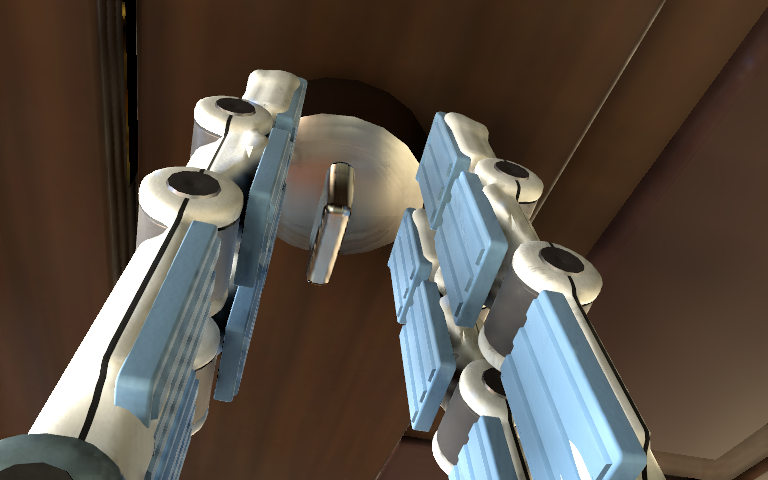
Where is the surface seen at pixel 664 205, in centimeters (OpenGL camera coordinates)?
(9.7, 1.2, -21.7)

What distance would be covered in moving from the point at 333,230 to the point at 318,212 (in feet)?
0.046

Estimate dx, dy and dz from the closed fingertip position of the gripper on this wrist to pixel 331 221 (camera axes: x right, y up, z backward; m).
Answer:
(-0.006, 0.000, -0.022)

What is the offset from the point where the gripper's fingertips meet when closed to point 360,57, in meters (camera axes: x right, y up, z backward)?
(0.001, 0.047, -0.033)

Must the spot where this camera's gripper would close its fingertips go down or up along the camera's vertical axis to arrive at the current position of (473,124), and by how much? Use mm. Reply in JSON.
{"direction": "up", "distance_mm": 22}

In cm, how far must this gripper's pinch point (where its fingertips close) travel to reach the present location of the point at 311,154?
4.1

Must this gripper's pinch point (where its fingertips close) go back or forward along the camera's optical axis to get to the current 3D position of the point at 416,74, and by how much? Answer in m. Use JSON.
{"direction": "forward", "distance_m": 0.037}

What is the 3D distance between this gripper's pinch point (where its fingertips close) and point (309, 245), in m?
0.050

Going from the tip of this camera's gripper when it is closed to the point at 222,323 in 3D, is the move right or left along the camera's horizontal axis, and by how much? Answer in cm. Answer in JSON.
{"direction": "left", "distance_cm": 2.5}

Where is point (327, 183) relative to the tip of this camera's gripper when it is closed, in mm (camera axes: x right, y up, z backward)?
(-8, 10, -28)

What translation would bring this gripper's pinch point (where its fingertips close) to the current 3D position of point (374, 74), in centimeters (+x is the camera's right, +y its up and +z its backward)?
(0.5, 4.3, -3.7)

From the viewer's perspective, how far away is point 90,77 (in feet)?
0.557

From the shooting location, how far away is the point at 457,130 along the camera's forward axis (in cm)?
14.6

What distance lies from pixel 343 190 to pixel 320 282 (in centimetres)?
3.2

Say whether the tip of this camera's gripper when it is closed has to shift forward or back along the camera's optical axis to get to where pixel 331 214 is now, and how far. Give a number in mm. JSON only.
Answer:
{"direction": "forward", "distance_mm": 20}

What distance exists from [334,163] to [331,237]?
22 mm

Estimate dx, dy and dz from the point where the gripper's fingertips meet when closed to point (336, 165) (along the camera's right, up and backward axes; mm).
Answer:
(-6, 16, -31)

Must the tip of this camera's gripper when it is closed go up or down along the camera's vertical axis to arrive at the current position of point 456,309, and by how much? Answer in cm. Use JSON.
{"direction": "down", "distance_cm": 1.8}

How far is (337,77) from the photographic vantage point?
18.6cm

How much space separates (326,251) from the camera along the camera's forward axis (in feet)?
0.586
